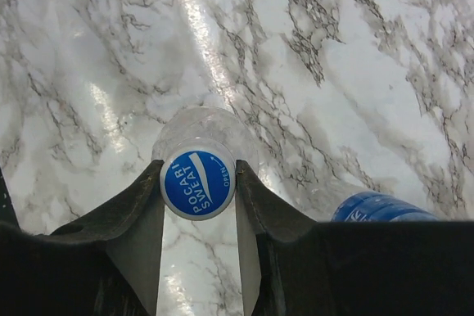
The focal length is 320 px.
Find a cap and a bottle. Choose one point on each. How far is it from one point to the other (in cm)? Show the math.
Cap: pixel (198, 178), depth ≈ 12.4 cm
Bottle: pixel (200, 144), depth ≈ 12.4 cm
Difference in the image plane ≈ 1.3 cm
Depth difference = 12.4 − 12.4 = 0.0 cm
Distance = √(difference in the image plane² + depth difference²) = √(1.3² + 0.0²) = 1.3 cm
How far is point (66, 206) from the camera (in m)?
0.364
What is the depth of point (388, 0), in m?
0.367
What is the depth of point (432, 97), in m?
0.362
